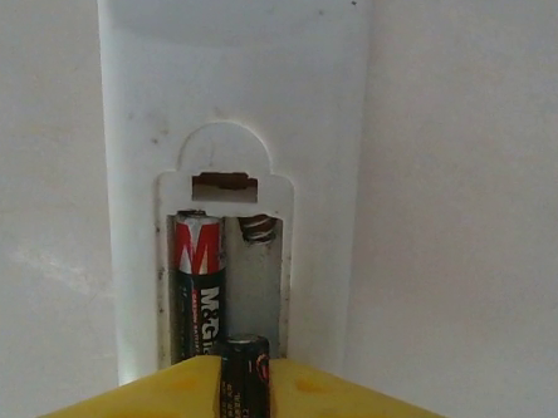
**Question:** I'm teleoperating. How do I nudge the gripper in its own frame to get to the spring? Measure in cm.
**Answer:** 0.2 centimeters to the right, 2.6 centimeters up, 1.2 centimeters forward.

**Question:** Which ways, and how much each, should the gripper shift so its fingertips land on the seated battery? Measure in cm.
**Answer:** 0.9 centimeters to the left, 1.8 centimeters up, 0.8 centimeters forward.

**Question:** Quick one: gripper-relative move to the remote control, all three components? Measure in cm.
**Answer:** 0.3 centimeters to the left, 5.8 centimeters up, 1.7 centimeters forward.

